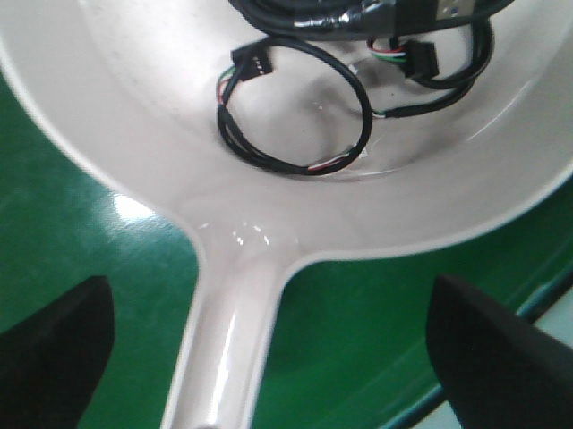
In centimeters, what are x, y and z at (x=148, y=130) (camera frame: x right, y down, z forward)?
(-5.5, -2.8, 19.1)

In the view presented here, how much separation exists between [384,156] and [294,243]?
0.072m

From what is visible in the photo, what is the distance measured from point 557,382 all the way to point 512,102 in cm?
13.7

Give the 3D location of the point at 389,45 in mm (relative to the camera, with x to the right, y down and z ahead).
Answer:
(47, -61, 181)

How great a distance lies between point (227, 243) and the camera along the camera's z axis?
15.5cm

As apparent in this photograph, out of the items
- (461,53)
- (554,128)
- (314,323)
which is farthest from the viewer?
(314,323)

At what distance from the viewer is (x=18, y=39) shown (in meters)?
0.159

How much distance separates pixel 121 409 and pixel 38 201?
0.427 ft

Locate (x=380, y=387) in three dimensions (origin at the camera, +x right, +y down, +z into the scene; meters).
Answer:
(0.057, 0.104, 0.239)

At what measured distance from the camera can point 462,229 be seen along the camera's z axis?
137mm

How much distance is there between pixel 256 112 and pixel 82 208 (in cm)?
10.4

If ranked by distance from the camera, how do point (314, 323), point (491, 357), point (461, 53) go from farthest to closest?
point (314, 323) → point (461, 53) → point (491, 357)

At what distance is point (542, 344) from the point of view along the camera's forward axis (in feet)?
0.263

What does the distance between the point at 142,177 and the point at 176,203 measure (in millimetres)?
16

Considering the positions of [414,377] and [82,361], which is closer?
[82,361]

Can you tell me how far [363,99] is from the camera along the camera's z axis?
0.598ft

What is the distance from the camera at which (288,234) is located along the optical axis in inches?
6.22

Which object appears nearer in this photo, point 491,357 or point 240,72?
point 491,357

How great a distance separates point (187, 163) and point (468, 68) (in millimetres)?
123

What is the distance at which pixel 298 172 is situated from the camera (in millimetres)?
196

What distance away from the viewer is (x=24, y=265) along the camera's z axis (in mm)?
241

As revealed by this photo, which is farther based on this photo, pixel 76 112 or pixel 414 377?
pixel 414 377

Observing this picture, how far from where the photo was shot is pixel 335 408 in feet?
0.804
